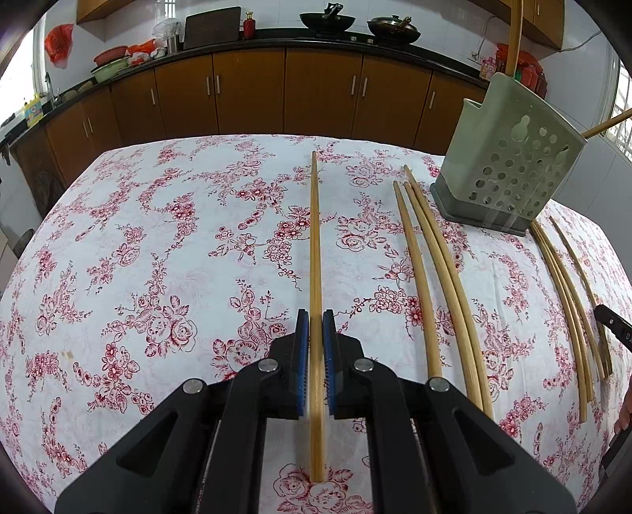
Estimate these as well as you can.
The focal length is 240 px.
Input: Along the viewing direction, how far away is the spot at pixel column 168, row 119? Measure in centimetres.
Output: 109.0 centimetres
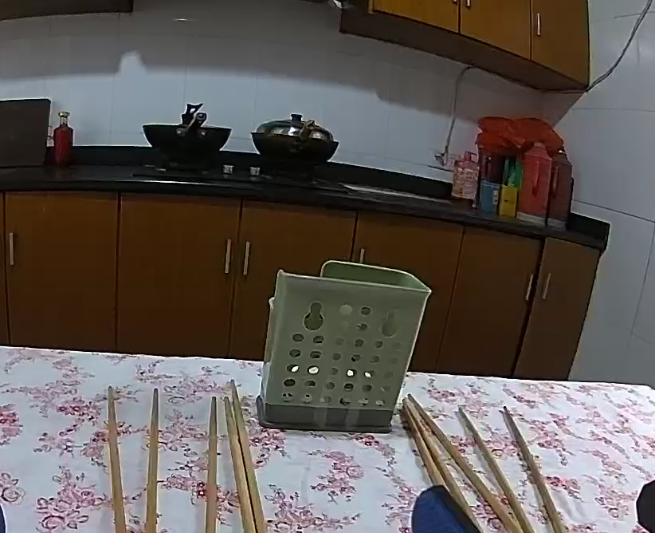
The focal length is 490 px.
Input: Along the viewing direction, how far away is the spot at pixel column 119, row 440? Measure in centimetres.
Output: 35.5 centimetres
